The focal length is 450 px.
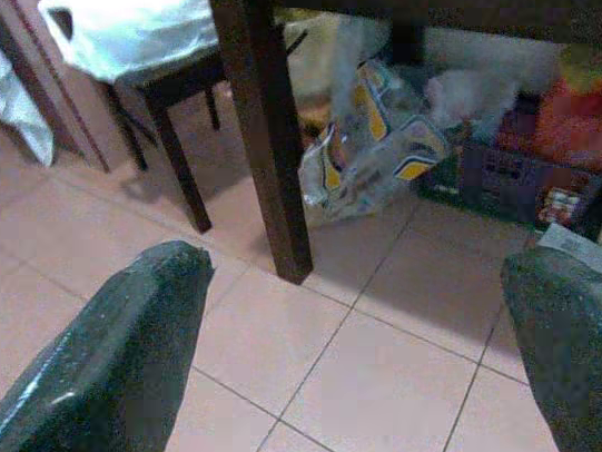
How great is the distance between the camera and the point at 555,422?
0.08 meters

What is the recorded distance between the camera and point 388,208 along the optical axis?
1.14 meters

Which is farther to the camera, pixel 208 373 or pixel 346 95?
pixel 346 95

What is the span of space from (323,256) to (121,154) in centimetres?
77.8

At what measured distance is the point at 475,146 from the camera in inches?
39.76

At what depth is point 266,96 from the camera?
2.261ft

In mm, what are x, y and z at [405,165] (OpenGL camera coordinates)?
(225, 130, -963)

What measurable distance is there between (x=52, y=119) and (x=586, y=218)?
1508mm

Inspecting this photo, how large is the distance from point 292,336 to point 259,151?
1.278 feet

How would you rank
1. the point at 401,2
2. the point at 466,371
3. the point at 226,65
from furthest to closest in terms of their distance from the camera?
the point at 466,371 > the point at 226,65 > the point at 401,2

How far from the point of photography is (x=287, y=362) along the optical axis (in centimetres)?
88.9

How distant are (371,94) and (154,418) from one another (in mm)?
937

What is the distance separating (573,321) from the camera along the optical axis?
0.07 m

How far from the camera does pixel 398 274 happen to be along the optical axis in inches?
39.02

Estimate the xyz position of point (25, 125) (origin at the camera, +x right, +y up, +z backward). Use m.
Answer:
(-0.821, 0.300, -1.384)

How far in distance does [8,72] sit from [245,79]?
3.178 ft

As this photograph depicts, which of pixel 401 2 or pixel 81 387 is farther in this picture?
pixel 401 2

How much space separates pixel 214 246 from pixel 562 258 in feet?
3.56

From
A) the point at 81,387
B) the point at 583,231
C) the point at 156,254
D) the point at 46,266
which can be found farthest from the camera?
the point at 46,266

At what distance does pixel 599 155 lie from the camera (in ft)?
2.91

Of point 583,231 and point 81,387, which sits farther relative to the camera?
point 583,231

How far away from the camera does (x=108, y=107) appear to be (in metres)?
1.35

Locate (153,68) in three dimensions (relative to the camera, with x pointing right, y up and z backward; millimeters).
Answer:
(-303, 324, -946)
